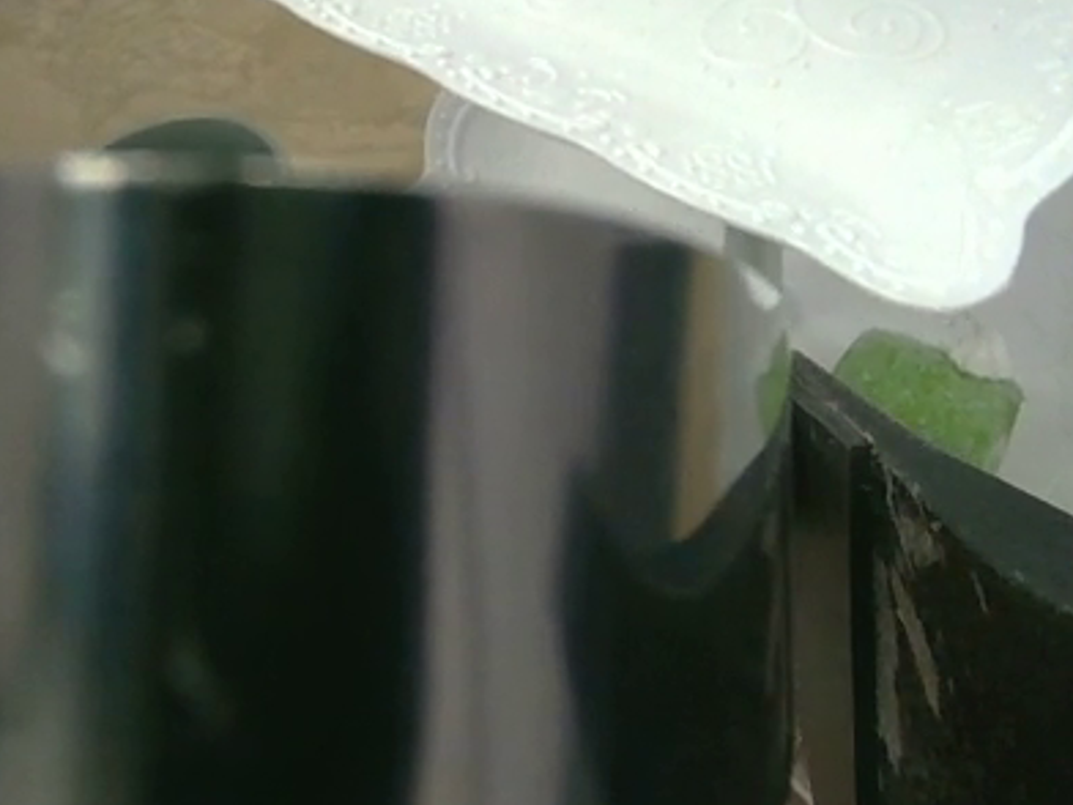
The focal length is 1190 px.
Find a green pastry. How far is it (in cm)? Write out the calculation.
Location: (937, 392)
Opposite edges: (848, 351), (1012, 433)
Span in the image = √((1012 − 848)² + (433 − 351)²) = 183 px
True span ≈ 3.4 cm
Distance = focal length × true span ÷ span in the image = 1190 × 3.4 ÷ 183 = 22.1 cm
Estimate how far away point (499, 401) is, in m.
0.07
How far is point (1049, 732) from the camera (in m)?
0.07
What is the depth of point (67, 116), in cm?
59.2
